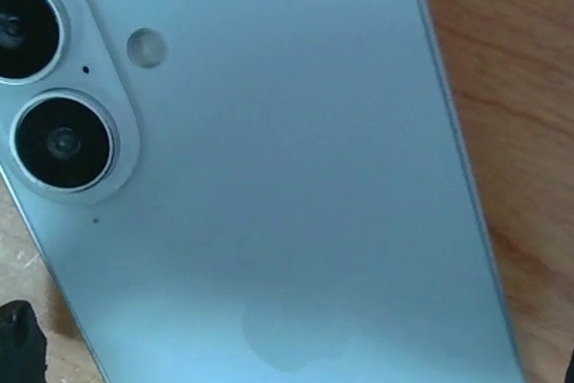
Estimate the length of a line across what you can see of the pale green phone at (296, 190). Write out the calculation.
Physical size ~ 7.0 cm
Endpoints: (46, 264), (462, 142)
Apparent size = sqrt((462 - 46)**2 + (264 - 142)**2) = 434 px
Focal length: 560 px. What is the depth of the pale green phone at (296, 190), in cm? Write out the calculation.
Distance from the camera = focal length * physical size / apparent size = 560 * 7.0 / 434 = 9.0 cm
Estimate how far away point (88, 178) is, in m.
0.084
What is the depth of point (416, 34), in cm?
8.1
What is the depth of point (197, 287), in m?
0.092
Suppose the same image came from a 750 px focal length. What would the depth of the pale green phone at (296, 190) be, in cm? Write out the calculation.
Distance from the camera = focal length * physical size / apparent size = 750 * 7.0 / 434 = 12.1 cm
